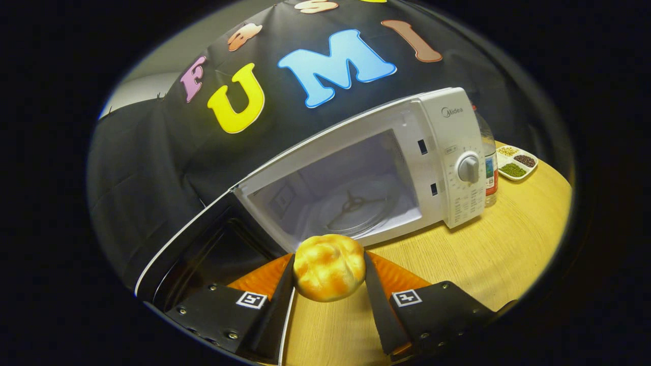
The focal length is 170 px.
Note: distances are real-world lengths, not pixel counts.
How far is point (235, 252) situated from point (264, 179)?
135mm

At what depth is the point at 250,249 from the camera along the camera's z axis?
23.3cm

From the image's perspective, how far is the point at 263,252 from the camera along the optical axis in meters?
0.256

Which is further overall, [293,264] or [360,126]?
[360,126]

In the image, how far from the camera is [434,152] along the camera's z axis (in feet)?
0.556

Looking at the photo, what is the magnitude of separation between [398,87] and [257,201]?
56.3 cm

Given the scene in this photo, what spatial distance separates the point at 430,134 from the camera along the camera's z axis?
0.508 ft

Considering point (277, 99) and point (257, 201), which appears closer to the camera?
point (257, 201)

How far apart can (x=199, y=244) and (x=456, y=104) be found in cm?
36.0

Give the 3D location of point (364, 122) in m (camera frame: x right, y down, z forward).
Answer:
(0.038, -0.087, 0.171)

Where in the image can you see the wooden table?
(487, 253)

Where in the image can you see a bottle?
(489, 162)

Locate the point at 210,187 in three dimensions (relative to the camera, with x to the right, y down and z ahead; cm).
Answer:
(-63.8, -1.4, 72.5)

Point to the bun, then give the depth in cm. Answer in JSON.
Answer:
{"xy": [330, 268], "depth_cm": 11.3}

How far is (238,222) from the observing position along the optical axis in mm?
236

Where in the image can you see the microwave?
[356, 167]

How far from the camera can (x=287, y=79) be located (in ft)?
1.537

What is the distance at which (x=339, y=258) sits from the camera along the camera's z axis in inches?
4.79

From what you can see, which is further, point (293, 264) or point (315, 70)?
point (315, 70)

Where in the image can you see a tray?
[517,162]

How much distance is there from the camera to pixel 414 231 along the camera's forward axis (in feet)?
0.821

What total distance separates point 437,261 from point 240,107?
2.715ft
